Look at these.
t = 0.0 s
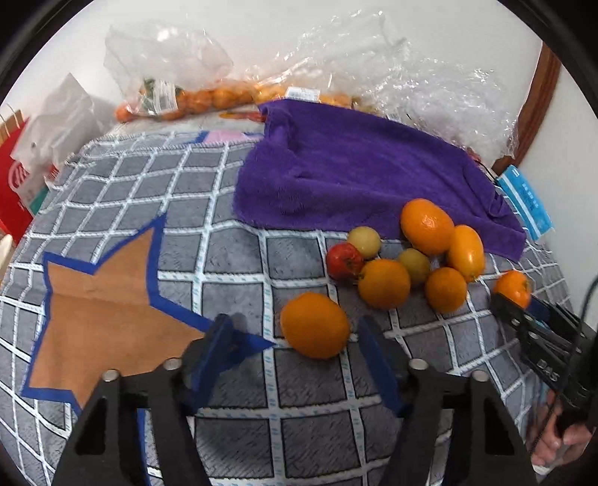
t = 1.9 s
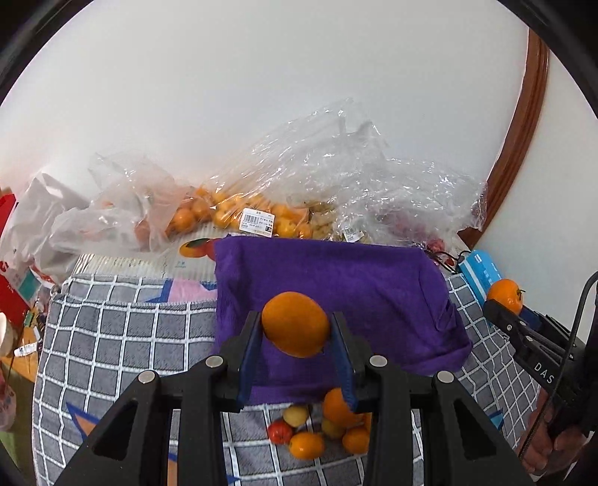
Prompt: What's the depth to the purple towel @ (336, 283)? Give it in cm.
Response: 33.2

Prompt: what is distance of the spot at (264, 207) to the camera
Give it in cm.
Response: 36.3

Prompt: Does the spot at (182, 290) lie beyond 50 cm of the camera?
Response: No.

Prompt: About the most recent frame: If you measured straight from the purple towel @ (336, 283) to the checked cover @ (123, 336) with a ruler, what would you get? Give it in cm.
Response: 29.9

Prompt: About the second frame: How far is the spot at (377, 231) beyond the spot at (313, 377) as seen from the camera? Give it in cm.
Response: 13.8

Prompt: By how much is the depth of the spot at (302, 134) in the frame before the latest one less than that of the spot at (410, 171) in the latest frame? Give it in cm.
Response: 4.9

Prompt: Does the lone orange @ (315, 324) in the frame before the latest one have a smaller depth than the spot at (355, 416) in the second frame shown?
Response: Yes.

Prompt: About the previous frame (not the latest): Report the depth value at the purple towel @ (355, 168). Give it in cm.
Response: 22.6

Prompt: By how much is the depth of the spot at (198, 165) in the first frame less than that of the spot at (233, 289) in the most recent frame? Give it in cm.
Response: 5.1

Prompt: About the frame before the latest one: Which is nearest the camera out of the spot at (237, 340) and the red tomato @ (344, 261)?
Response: spot at (237, 340)

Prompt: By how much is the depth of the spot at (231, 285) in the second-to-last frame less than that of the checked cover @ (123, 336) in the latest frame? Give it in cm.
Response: 8.1

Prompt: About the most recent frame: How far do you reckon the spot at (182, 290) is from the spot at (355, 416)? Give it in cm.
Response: 24.9

